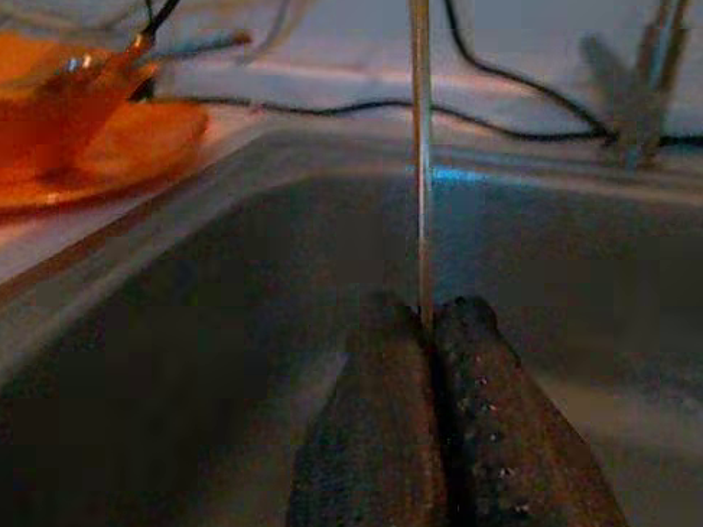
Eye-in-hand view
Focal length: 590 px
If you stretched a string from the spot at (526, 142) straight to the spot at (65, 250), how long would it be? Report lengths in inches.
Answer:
12 in
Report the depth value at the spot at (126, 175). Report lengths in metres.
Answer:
0.33 m
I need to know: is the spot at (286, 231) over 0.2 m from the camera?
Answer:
Yes
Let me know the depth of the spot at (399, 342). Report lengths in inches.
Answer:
3 in
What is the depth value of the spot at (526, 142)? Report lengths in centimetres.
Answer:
42 cm
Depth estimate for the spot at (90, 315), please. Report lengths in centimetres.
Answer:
24 cm
